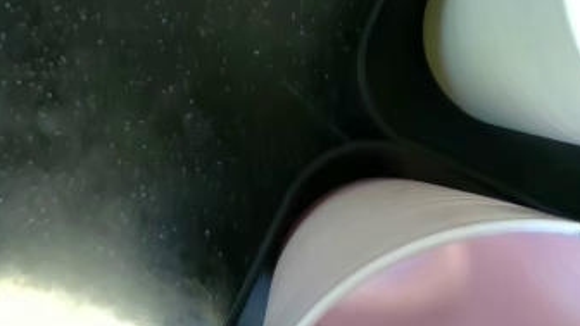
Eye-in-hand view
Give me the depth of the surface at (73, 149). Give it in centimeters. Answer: 16.4 cm
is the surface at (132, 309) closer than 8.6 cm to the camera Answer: no
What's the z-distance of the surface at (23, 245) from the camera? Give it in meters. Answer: 0.161 m
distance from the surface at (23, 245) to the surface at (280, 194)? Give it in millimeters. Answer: 80 mm
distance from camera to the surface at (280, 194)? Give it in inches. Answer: 6.9 in
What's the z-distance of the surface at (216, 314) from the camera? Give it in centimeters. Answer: 17.2 cm
